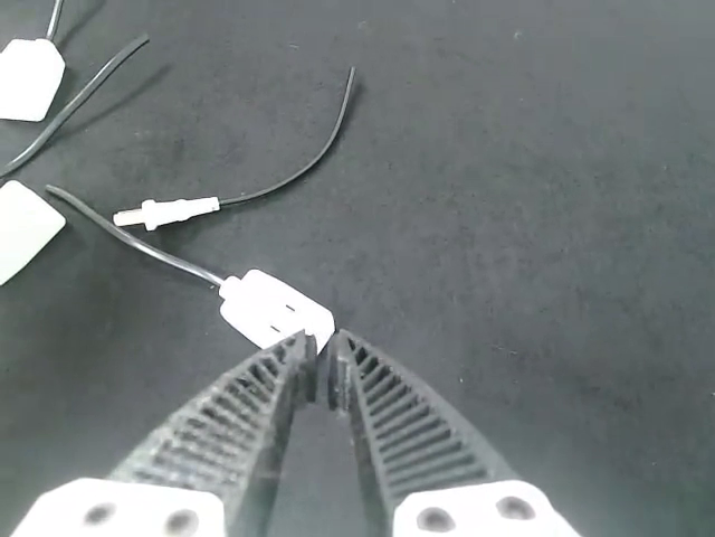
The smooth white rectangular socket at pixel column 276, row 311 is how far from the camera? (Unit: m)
0.233m

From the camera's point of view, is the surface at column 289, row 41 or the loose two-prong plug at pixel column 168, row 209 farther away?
the surface at column 289, row 41

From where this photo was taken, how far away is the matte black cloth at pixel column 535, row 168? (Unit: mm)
275mm

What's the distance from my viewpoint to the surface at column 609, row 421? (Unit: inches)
8.9in

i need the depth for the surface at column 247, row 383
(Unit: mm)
105mm

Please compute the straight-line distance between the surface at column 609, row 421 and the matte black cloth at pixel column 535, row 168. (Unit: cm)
13.1cm

